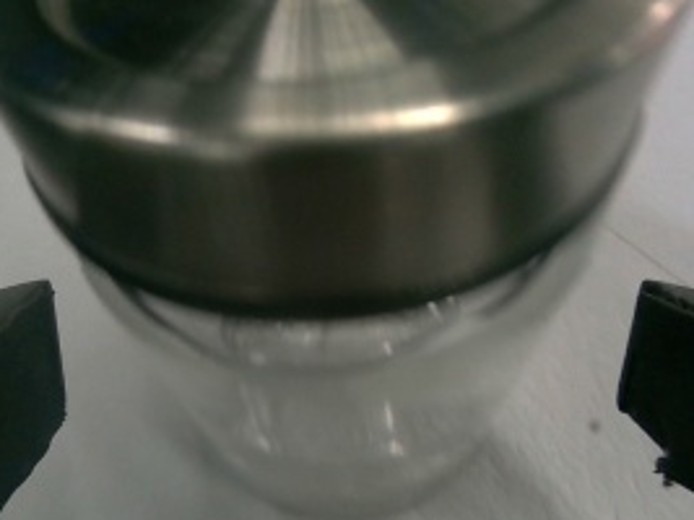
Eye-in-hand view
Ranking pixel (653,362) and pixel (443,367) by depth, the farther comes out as pixel (443,367).
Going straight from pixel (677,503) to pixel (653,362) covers 5.7 centimeters.
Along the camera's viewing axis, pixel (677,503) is 12.5 centimeters out.
